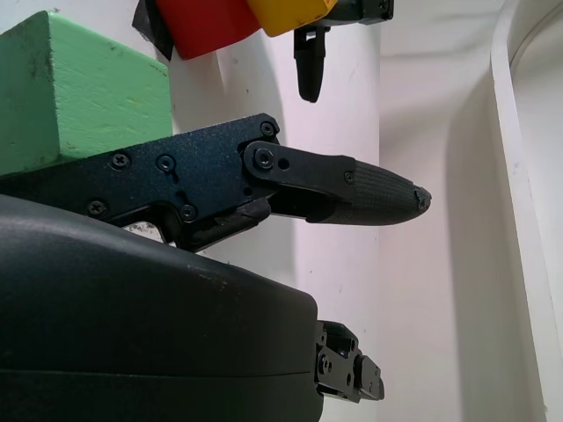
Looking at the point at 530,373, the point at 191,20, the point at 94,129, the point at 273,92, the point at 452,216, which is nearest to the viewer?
the point at 94,129

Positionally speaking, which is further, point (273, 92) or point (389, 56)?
point (389, 56)

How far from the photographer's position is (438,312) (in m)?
0.633

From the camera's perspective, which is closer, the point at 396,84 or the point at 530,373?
the point at 530,373

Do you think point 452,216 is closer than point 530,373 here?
No

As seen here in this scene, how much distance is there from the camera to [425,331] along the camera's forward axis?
2.069 feet

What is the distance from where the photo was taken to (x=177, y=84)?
0.214 metres

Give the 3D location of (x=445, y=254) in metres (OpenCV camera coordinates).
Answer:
(0.301, 0.082, 0.663)

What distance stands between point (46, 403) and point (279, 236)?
0.266 meters

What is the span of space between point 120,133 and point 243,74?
0.604ft

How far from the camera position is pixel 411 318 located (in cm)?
64.6

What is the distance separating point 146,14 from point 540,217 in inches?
28.35

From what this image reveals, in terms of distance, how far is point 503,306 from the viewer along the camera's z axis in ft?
1.966

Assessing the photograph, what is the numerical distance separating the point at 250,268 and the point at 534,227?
0.491 meters

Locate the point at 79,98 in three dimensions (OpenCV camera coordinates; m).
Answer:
(-0.066, -0.036, 0.108)

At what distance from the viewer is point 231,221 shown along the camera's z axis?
8.8cm

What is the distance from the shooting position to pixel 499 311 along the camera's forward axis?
598mm

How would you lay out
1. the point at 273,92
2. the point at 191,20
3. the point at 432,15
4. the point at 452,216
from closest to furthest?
1. the point at 191,20
2. the point at 273,92
3. the point at 452,216
4. the point at 432,15

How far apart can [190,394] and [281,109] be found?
30.8cm

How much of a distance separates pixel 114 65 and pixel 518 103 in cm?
83.6

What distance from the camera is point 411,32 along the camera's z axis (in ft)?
2.885

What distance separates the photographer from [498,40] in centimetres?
64.8

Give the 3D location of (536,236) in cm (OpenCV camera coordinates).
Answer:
(38.1, 3.8, 52.8)
